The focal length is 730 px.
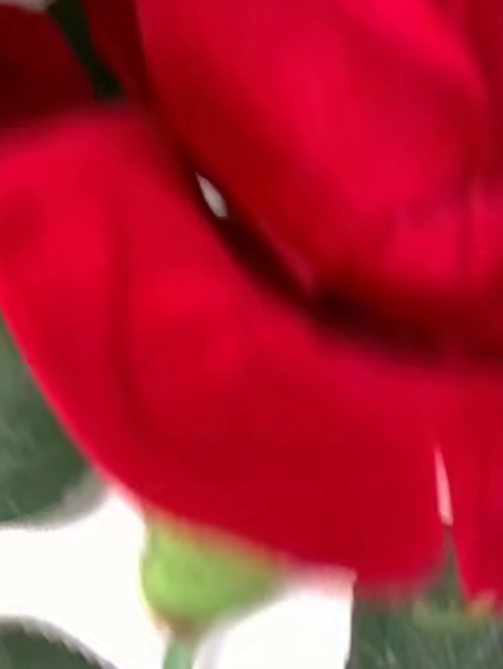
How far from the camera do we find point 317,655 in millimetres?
100

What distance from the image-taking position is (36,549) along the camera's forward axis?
102 mm

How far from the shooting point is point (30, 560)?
0.335 feet

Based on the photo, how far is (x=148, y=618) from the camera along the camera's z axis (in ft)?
0.334
